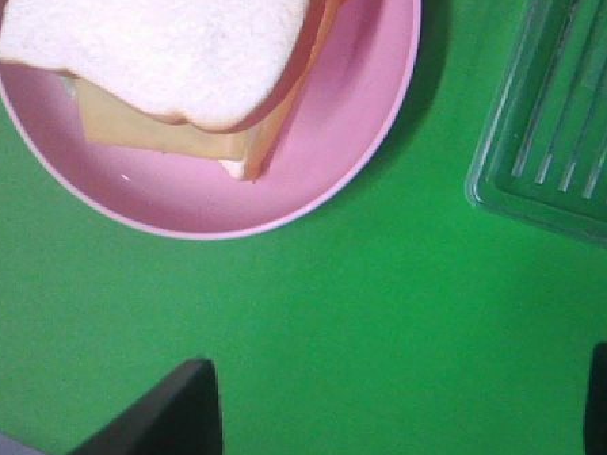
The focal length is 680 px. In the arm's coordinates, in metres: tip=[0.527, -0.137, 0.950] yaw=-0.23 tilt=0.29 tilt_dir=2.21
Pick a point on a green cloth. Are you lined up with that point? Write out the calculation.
Green cloth: at (399, 337)
Where the gripper would land: (477, 216)
Error right in the image ~ -0.036 m
Error up in the image ~ -0.062 m
Image right, in the arm's axes = (cos(yaw), sin(yaw)) = (cos(-0.23), sin(-0.23)) = (0.974, -0.228)
Image up, in the arm's axes = (-sin(yaw), cos(yaw)) = (0.228, 0.974)
Move = error right * image right + error up * image up = -0.036 * (0.974, -0.228) + (-0.062) * (0.228, 0.974) = (-0.049, -0.052) m
New position = tip + move = (0.527, -0.137) + (-0.049, -0.052) = (0.478, -0.189) m
Distance to move = sqrt((-0.049)**2 + (-0.052)**2) = 0.071 m
Lined up (within 0.02 m)? 0.071 >= 0.02, so no
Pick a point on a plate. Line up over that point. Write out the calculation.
Plate: at (161, 194)
Where the gripper would land: (477, 216)
Error right in the image ~ -0.153 m
Error up in the image ~ 0.005 m
Image right, in the arm's axes = (cos(yaw), sin(yaw)) = (cos(-0.23), sin(-0.23)) = (0.974, -0.228)
Image up, in the arm's axes = (-sin(yaw), cos(yaw)) = (0.228, 0.974)
Move = error right * image right + error up * image up = -0.153 * (0.974, -0.228) + 0.005 * (0.228, 0.974) = (-0.148, 0.040) m
New position = tip + move = (0.527, -0.137) + (-0.148, 0.040) = (0.379, -0.097) m
Distance to move = sqrt((-0.148)**2 + 0.040**2) = 0.153 m
Lined up before moving (within 0.02 m)? 0.153 >= 0.02, so no
